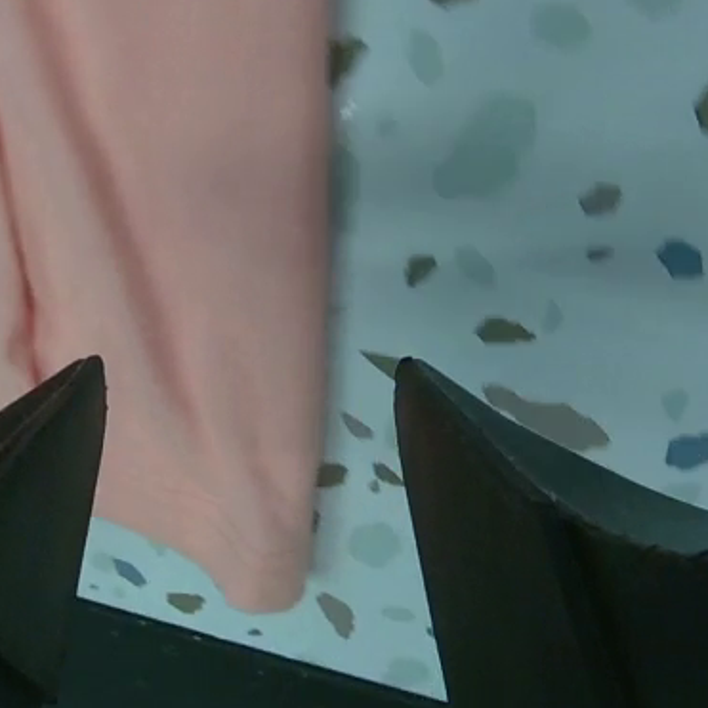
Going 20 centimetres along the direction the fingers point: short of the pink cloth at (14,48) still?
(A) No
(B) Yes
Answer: (A) No
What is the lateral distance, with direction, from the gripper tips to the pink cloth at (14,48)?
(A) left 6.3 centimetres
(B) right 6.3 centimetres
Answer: (A) left 6.3 centimetres
